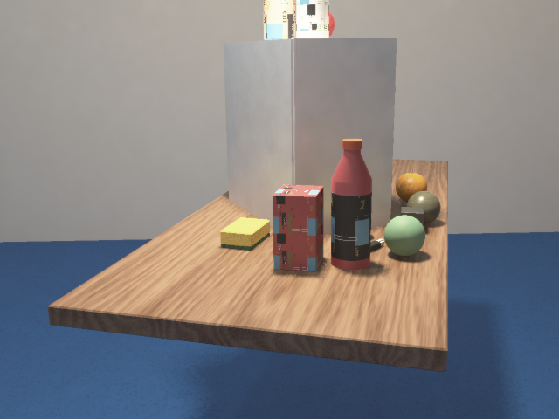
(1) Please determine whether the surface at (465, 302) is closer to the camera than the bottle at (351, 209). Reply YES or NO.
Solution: NO
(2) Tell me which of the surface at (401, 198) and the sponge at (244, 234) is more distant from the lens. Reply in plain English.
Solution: Farther: the surface at (401, 198)
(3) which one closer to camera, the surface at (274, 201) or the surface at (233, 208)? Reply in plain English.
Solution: The surface at (274, 201).
